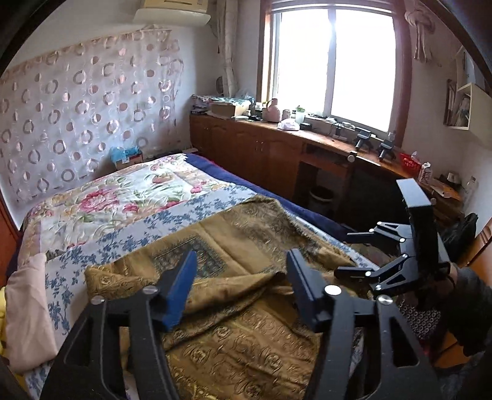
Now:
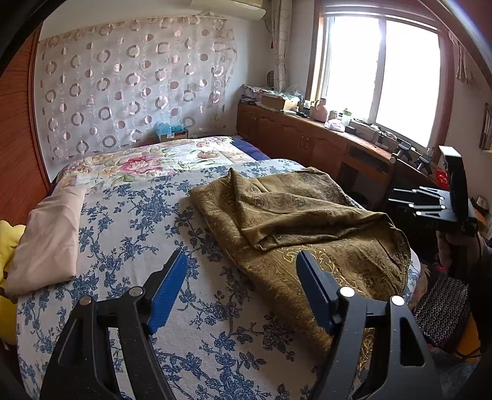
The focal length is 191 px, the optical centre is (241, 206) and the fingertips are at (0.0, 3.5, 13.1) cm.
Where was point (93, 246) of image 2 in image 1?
[63, 323]
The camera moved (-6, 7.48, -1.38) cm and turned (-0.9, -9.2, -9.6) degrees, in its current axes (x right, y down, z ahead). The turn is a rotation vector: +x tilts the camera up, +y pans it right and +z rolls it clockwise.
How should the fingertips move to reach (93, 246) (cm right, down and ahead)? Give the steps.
Match in image 1: (63, 323)
Lens distortion: too large to triangulate
Depth by eye ≈ 20.9 cm
Right of the camera ≈ -21.5 cm
Down from the camera ≈ 5.8 cm
Offset = (right, down, depth) − fingertips = (-21.5, 5.8, 20.9) − (0.0, 3.5, 13.1) = (-21.5, 2.3, 7.8) cm
Between the fingers? no
